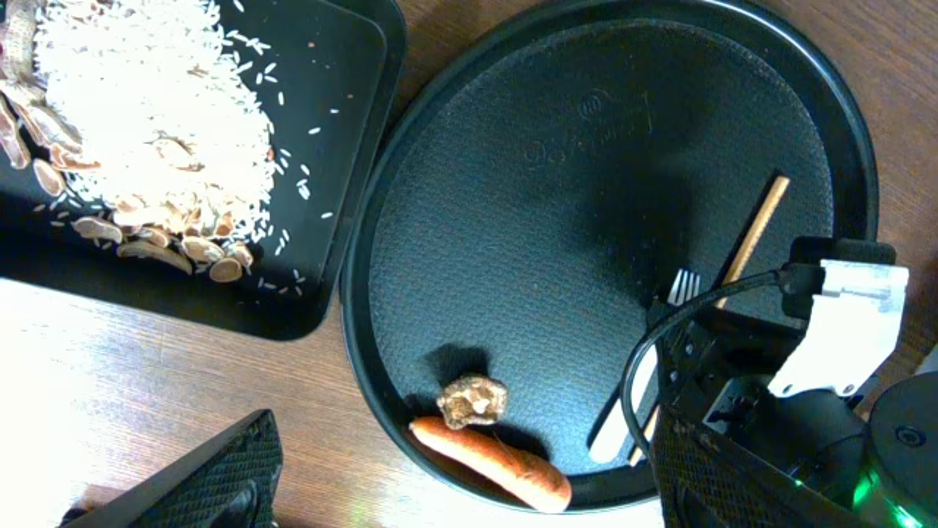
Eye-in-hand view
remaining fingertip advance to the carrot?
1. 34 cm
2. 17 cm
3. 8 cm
2
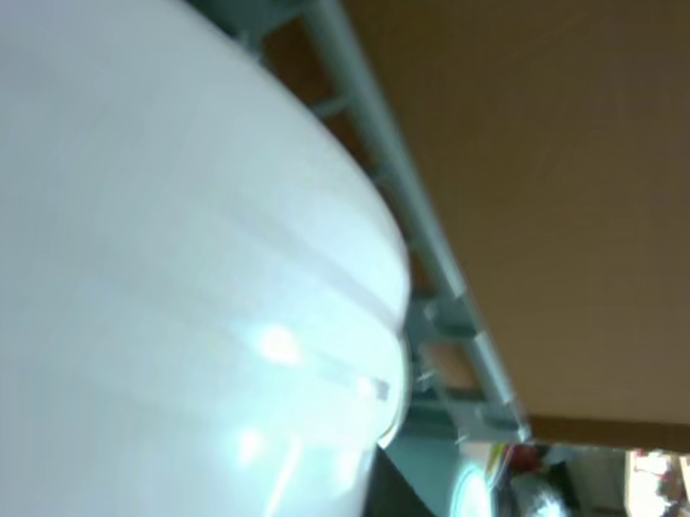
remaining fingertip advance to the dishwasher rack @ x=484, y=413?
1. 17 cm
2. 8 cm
1
